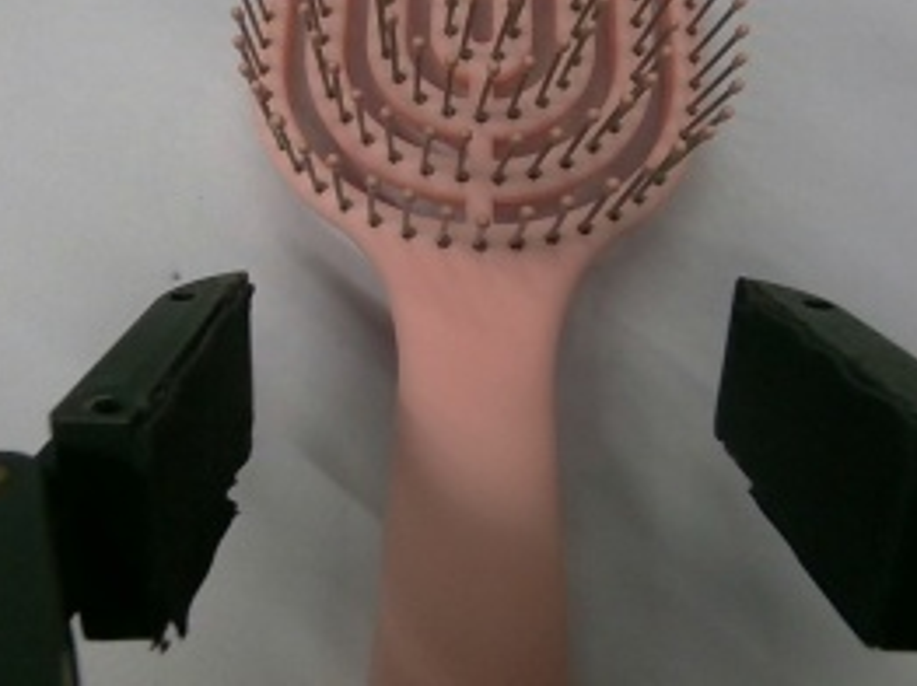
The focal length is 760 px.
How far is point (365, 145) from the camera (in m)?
0.106
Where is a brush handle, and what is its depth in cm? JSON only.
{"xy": [470, 614], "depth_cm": 9.0}
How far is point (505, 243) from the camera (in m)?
0.099
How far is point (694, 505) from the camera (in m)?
0.113
